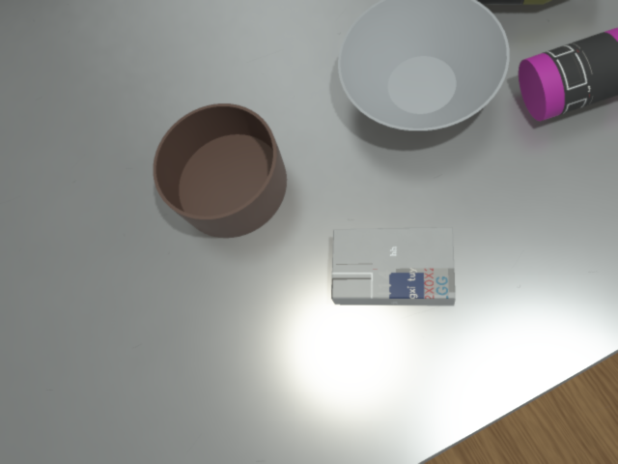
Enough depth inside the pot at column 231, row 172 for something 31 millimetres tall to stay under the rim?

yes

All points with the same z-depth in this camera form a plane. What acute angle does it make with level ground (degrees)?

23°

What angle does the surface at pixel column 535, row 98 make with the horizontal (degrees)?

90°

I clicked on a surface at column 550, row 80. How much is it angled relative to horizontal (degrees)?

23°

